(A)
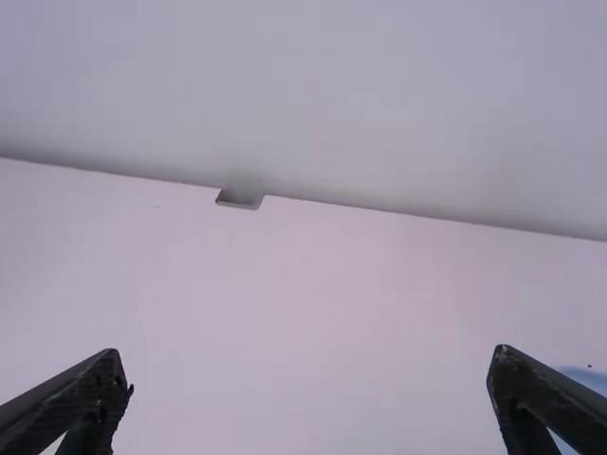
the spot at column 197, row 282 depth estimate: 43.3 cm
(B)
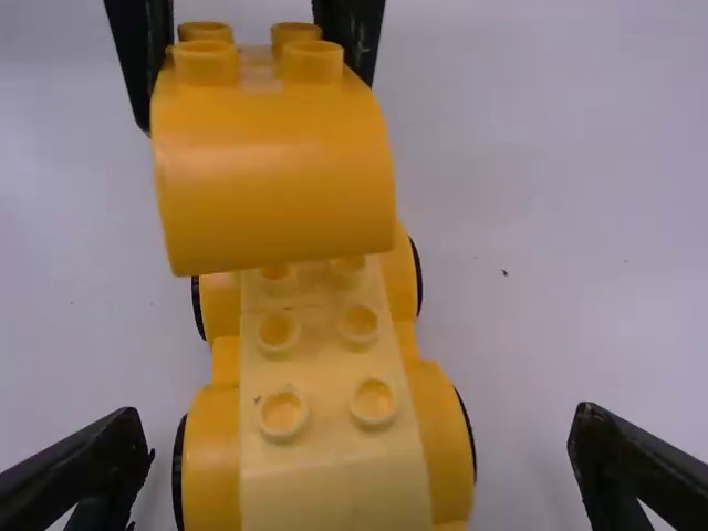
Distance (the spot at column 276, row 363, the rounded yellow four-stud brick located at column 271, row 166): 3.5 cm
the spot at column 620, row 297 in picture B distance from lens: 15.0 cm
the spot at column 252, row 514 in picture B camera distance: 6.3 cm
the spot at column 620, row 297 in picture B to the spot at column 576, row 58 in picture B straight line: 18.7 cm
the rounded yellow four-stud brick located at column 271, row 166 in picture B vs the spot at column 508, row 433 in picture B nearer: The rounded yellow four-stud brick located at column 271, row 166 in picture B
